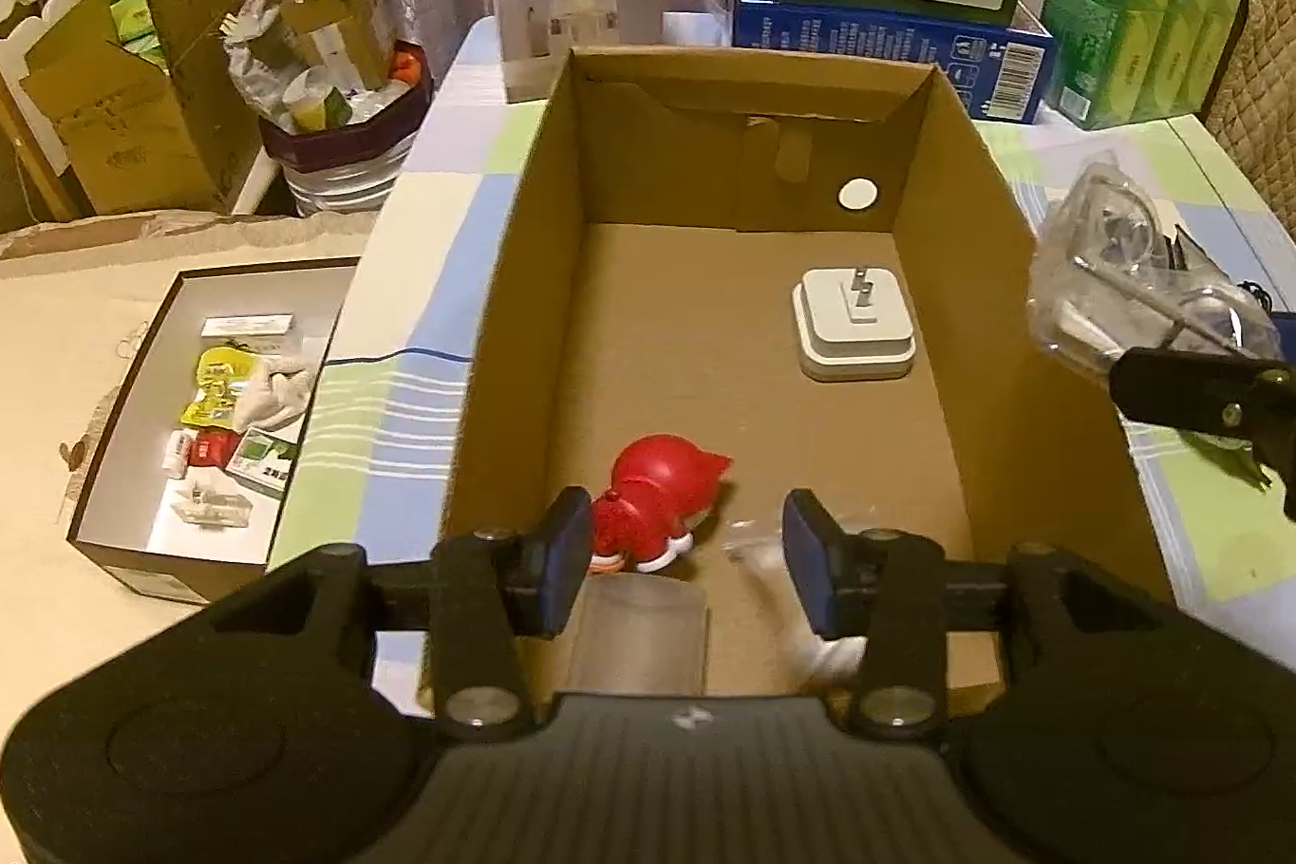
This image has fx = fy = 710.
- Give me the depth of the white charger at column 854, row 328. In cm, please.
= 36.3
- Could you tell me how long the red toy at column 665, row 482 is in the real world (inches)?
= 2.3
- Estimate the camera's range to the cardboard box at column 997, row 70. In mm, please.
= 532
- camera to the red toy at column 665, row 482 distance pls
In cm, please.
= 28.4
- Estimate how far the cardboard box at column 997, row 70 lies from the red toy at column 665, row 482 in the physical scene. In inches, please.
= 18.2
